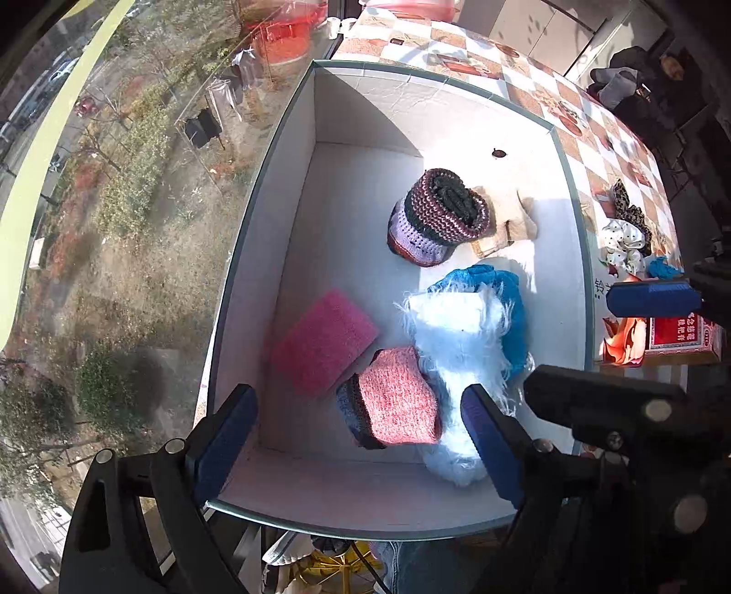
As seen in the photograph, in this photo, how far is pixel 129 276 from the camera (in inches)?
41.45

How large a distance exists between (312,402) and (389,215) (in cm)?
16.2

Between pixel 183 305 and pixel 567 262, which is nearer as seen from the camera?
pixel 567 262

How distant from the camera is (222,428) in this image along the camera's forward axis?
7.5 cm

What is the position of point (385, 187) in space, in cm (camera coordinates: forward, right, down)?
(23.0, 2.4, -11.0)

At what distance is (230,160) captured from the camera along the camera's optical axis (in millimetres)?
1184

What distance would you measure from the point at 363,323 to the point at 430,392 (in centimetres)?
7.2

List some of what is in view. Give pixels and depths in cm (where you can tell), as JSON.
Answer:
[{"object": "blue cloth", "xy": [507, 301]}, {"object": "beige cloth", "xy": [511, 214], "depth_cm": 17.7}, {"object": "white cardboard box", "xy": [346, 114], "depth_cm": 19.7}, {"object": "white dotted scrunchie", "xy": [621, 244]}, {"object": "leopard scrunchie", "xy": [628, 205]}, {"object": "purple knit roll", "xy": [434, 219], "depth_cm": 16.7}]

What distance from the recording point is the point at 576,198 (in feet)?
0.47

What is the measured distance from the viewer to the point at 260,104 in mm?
1267

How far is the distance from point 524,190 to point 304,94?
20.2 centimetres

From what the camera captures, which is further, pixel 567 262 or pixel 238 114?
pixel 238 114

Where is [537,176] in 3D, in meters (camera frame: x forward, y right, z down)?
(0.184, 0.154, -0.116)

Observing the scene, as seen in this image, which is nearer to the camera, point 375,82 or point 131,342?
point 375,82

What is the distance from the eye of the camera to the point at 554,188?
0.16 m

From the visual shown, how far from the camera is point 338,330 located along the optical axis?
191mm

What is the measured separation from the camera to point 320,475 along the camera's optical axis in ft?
0.52

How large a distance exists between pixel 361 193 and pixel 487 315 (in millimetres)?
152
